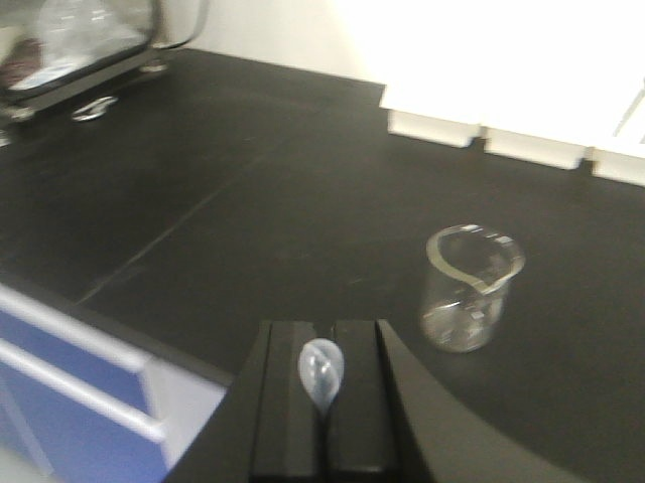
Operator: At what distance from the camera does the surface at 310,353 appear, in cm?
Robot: about 10.2 cm
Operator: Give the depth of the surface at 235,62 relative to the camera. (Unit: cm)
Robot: about 112.3 cm
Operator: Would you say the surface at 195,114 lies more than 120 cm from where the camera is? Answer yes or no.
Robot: no
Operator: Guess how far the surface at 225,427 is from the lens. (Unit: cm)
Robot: about 8.0 cm
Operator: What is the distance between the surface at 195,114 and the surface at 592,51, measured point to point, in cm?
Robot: about 68.2 cm
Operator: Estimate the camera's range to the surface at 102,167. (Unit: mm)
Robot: about 732 mm
